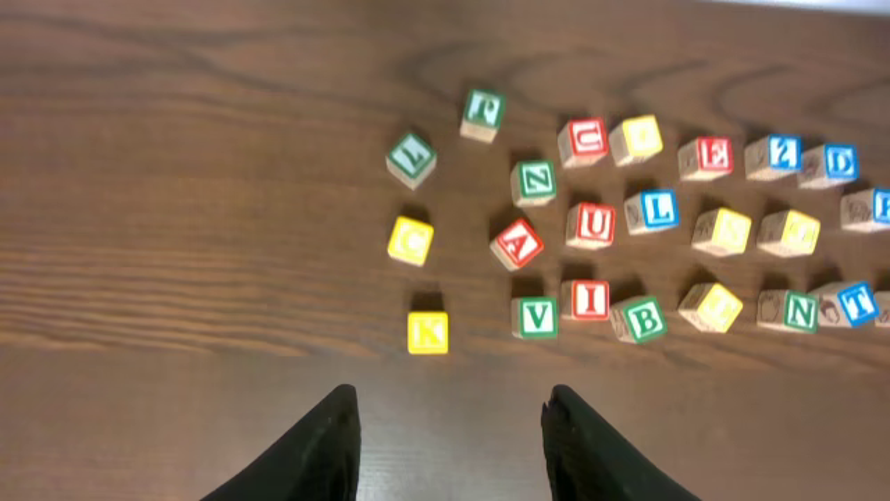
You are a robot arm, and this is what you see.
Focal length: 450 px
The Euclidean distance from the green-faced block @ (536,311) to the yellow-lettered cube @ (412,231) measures 114 millimetres.
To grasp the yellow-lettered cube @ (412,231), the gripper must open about 30 millimetres.
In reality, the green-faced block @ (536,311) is 36 millimetres wide.
